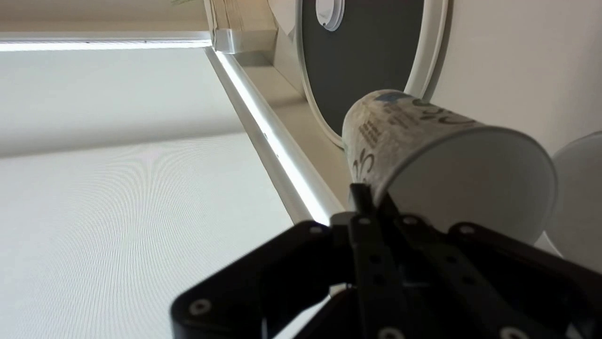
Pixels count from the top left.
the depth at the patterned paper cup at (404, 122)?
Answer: 16.8 centimeters
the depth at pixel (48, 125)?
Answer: 86.9 centimeters
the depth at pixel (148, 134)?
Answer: 88.3 centimeters
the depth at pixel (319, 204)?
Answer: 63.3 centimeters
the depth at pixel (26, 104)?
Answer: 94.4 centimeters
